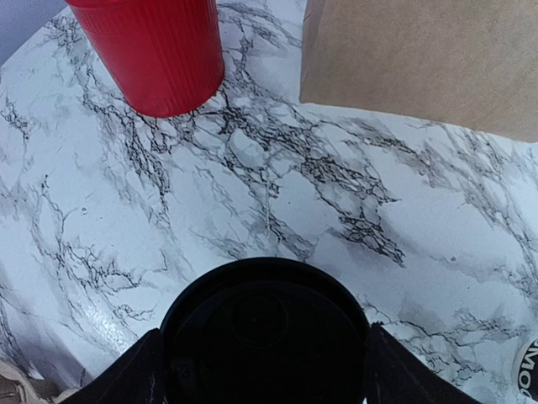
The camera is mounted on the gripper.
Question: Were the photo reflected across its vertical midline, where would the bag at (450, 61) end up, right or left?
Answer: left

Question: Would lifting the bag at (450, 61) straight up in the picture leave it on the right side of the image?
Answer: yes

